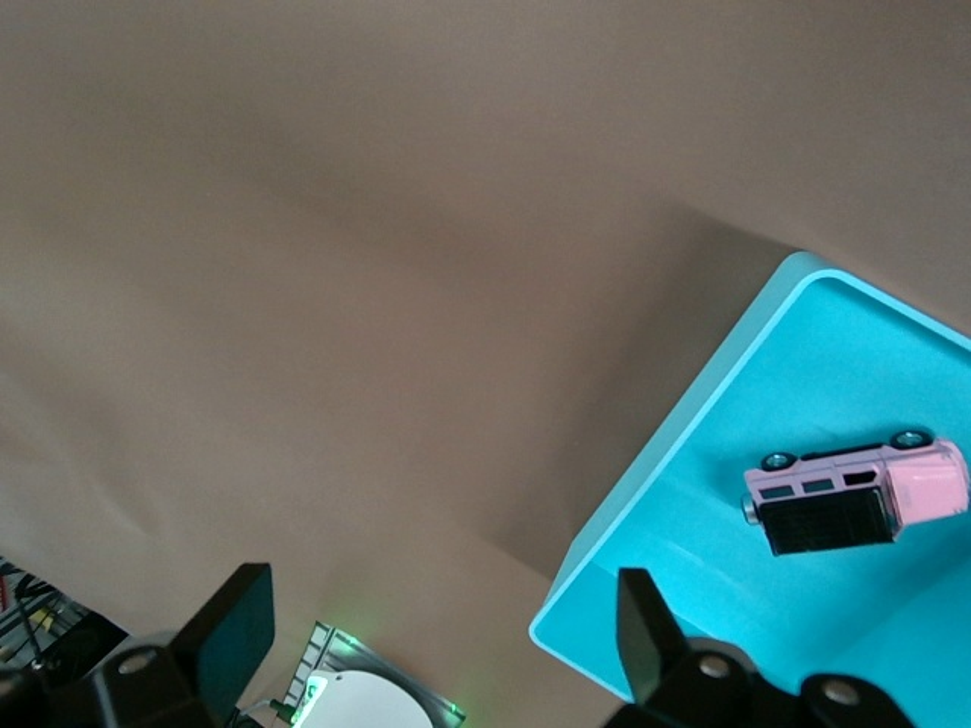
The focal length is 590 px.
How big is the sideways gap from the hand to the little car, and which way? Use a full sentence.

The side offset from the fingertips to the little car works out to 9.5 inches right.

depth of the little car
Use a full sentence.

From the look of it, the little car is 14.3 inches from the camera.

